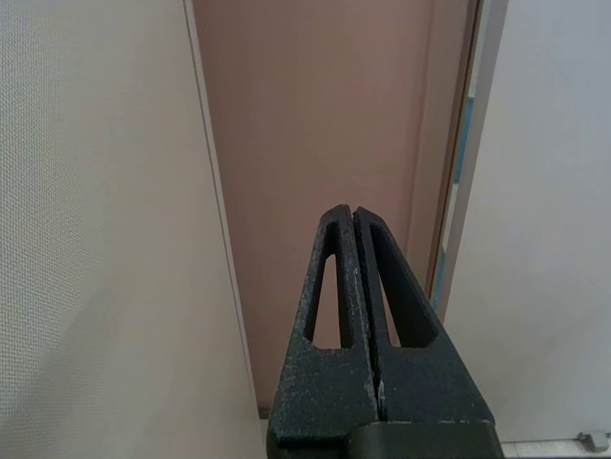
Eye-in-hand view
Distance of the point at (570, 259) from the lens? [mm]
about 535 mm
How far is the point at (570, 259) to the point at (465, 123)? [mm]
about 232 mm
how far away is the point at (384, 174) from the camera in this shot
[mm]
about 542 mm
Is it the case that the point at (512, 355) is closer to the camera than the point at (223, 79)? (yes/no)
no
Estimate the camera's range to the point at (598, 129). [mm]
about 441 mm
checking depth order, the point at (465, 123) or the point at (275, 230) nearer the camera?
the point at (465, 123)
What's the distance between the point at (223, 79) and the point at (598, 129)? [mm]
about 409 mm
